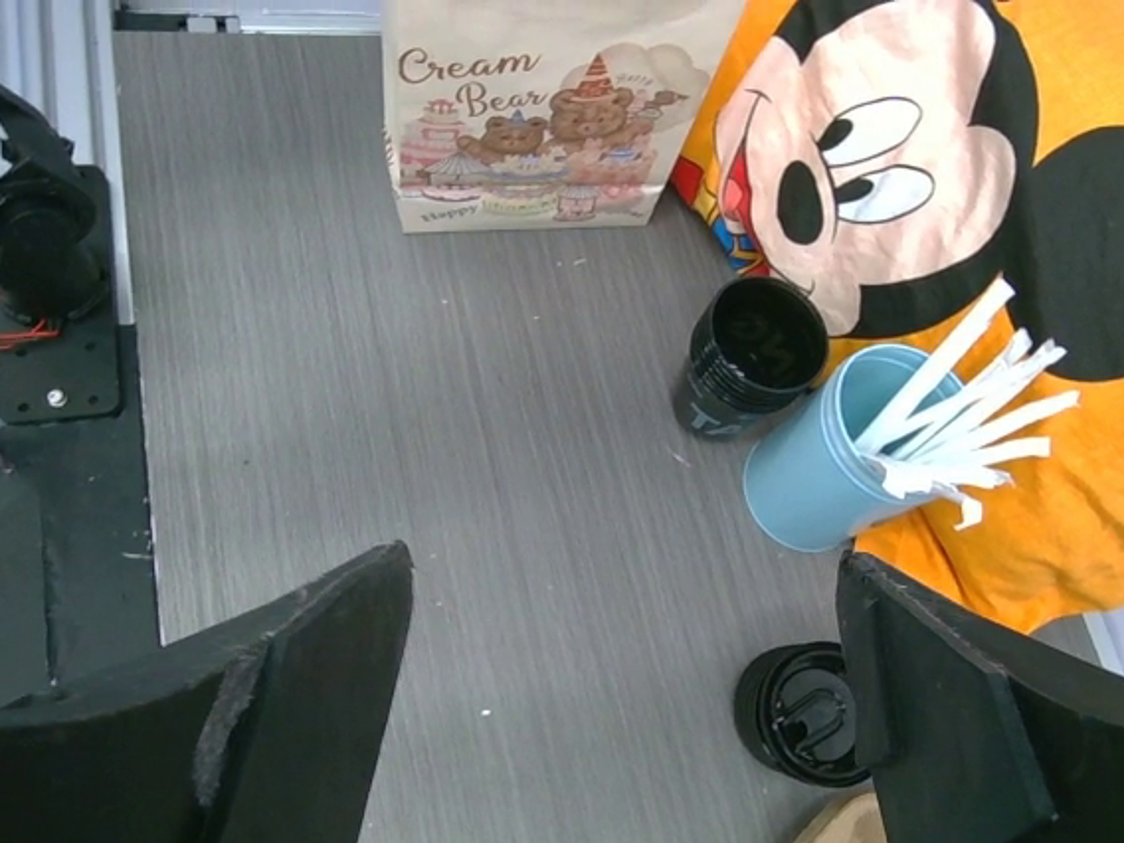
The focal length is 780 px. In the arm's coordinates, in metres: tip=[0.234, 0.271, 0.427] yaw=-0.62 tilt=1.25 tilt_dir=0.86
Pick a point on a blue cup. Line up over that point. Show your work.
Blue cup: pixel (812, 489)
Spot straight below the gripper: (470, 708)
Gap right in the image ≈ 0.213 m
Gap up in the image ≈ 0.142 m
Image right, in the arm's axes = (cos(yaw), sin(yaw)) = (cos(-0.62), sin(-0.62)) = (0.814, -0.581)
Image up, in the arm's axes = (-sin(yaw), cos(yaw)) = (0.581, 0.814)
Move = gap right × image right + gap up × image up = 0.213 × (0.814, -0.581) + 0.142 × (0.581, 0.814) = (0.256, -0.008) m
New position = tip + move = (0.234, 0.271) + (0.256, -0.008) = (0.490, 0.263) m
Length of the move = √(0.256² + (-0.008)²) = 0.256 m
Already lined up (within 0.02 m)? 0.256 ≥ 0.02, so no
